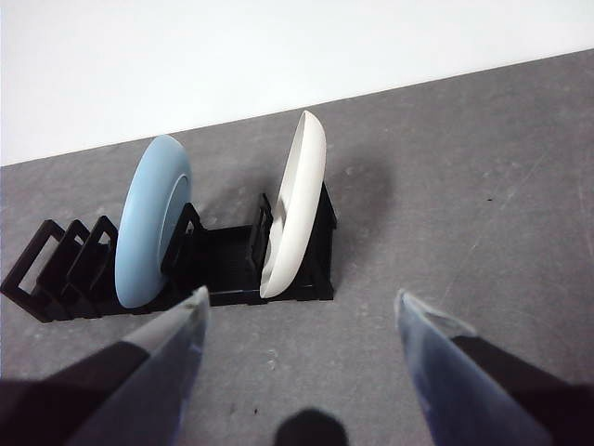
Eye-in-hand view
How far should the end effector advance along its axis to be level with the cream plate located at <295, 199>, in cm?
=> around 21.9 cm
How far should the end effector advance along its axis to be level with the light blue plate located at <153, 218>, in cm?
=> around 26.3 cm
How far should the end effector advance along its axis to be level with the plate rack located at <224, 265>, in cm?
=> around 36.8 cm
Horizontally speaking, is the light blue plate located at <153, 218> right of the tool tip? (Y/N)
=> N
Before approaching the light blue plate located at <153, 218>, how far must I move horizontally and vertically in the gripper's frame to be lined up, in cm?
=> 14.5 cm to the left and 7.1 cm down
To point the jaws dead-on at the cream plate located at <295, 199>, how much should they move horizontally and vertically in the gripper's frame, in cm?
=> 0.7 cm to the left and 3.7 cm down
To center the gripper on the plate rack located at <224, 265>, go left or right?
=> left
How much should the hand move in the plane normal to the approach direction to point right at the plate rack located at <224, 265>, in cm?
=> 10.3 cm to the left and 17.5 cm down
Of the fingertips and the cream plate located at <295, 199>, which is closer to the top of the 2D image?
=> the cream plate located at <295, 199>
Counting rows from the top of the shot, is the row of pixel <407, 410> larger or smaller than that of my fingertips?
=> larger
